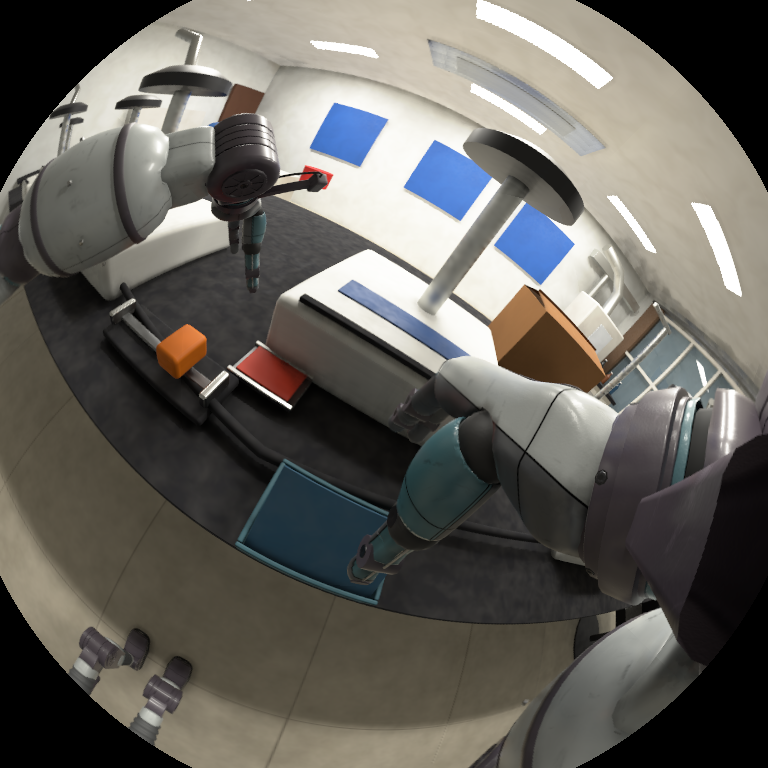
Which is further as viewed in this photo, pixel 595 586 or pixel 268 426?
pixel 595 586

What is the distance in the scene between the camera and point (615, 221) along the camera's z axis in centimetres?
242.2

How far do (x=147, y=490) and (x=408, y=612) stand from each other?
3.972ft

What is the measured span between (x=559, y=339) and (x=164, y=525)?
1987mm

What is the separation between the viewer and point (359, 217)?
4389 mm

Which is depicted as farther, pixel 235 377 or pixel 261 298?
pixel 261 298

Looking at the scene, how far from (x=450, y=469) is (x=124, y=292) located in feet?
2.507

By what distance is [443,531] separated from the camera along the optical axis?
10.1 cm

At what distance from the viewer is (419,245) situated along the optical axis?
4492 mm

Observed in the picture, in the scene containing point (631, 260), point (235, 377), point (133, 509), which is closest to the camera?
point (235, 377)

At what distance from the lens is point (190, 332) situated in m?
0.359

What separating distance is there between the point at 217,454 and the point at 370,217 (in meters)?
5.224

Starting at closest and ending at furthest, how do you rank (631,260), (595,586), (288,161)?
(595,586), (631,260), (288,161)

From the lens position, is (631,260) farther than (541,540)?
Yes

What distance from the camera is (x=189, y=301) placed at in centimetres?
52.7

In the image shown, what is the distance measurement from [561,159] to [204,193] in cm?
459.8

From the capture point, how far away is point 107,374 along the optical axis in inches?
12.01

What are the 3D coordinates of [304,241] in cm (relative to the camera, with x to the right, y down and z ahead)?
(-38.4, -68.8, 107.9)

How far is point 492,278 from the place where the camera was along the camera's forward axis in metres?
4.495

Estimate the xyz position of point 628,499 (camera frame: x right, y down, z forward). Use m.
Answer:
(0.053, 0.025, 0.034)

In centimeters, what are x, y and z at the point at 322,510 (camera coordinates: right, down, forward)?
(-7.8, 16.1, 29.7)

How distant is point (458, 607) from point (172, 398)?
67.6 centimetres

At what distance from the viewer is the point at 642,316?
3.241 meters
